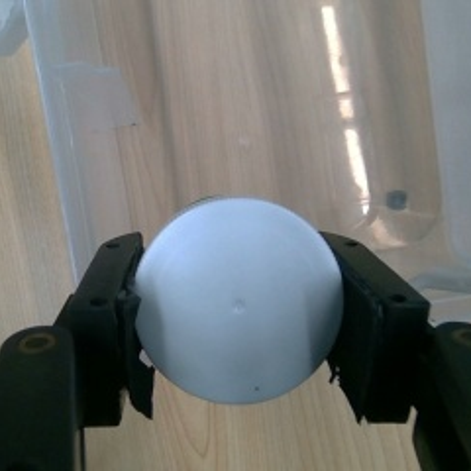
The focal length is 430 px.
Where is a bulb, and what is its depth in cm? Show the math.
Location: (234, 314)
Edges: (238, 199), (238, 403)
Span in pixels = 403 - 199 = 204 px
Physical span: about 4.1 cm
Depth = focal length * physical span / span in pixels = 430 * 4.1 / 204 = 8.6 cm
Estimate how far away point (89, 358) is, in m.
0.073
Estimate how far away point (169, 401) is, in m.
0.245
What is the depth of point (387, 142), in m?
0.234
